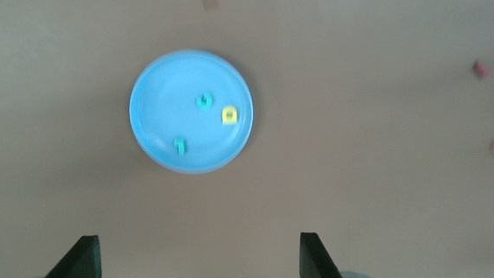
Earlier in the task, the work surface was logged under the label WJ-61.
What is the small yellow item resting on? The small yellow item is resting on the round blue plate.
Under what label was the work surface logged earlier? The work surface was logged under the label WJ-61.
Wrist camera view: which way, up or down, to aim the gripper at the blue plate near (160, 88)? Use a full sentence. In the camera picture, the vertical way to aim at the blue plate near (160, 88) is up.
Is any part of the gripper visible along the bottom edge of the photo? Yes, it is.
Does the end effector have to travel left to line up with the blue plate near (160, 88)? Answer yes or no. Yes
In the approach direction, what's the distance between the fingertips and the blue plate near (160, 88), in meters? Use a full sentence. The forward distance from the fingertips along the gripper's axis to the blue plate near (160, 88) is 0.393 m.
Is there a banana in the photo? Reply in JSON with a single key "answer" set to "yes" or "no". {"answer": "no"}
